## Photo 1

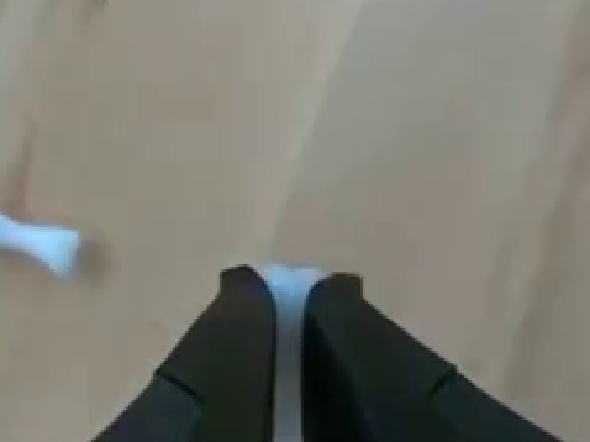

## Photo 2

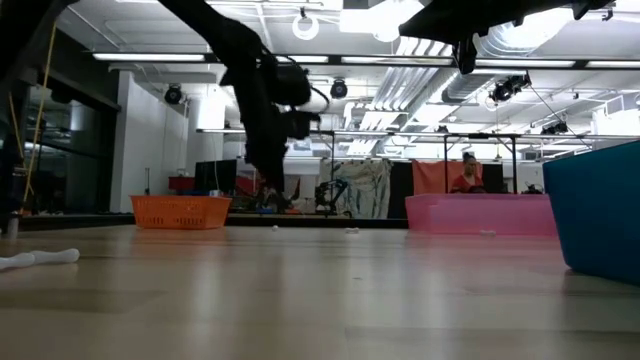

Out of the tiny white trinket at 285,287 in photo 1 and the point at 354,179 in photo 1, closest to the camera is the tiny white trinket at 285,287 in photo 1.
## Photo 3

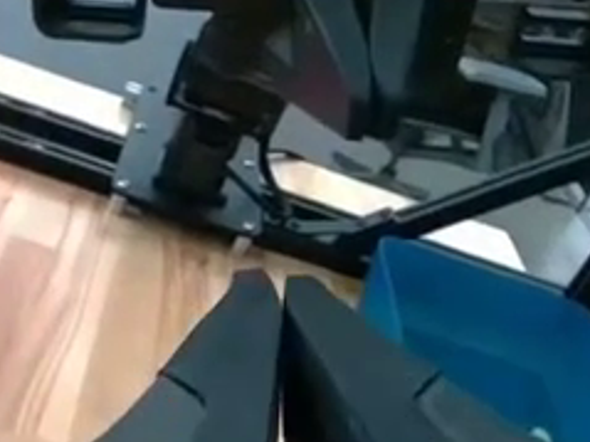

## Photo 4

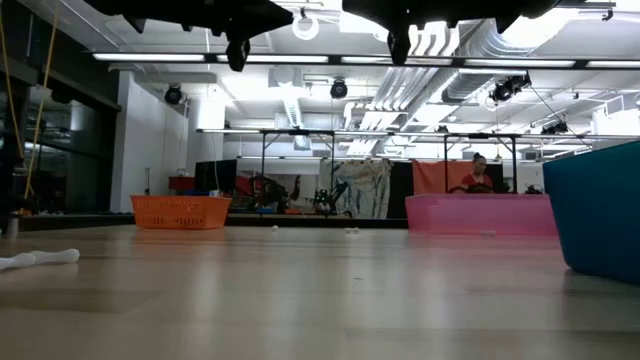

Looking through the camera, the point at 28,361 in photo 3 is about 46.7 cm away.
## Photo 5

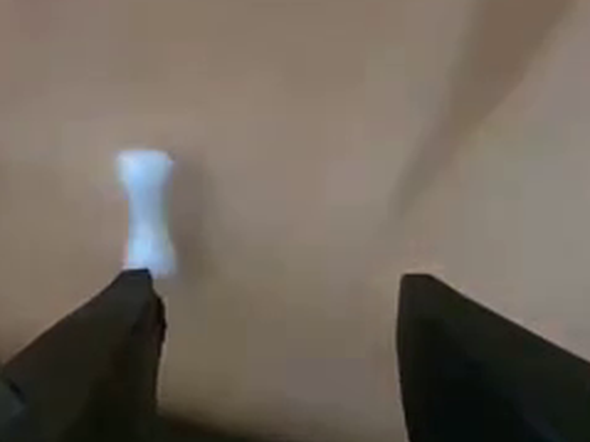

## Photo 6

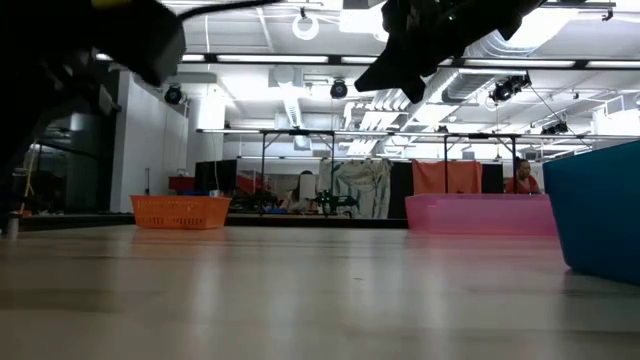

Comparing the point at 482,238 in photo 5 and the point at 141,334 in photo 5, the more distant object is the point at 482,238 in photo 5.
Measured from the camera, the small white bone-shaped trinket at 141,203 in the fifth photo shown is 14.1 cm away.
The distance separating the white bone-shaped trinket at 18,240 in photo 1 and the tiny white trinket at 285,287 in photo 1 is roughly 8.2 cm.
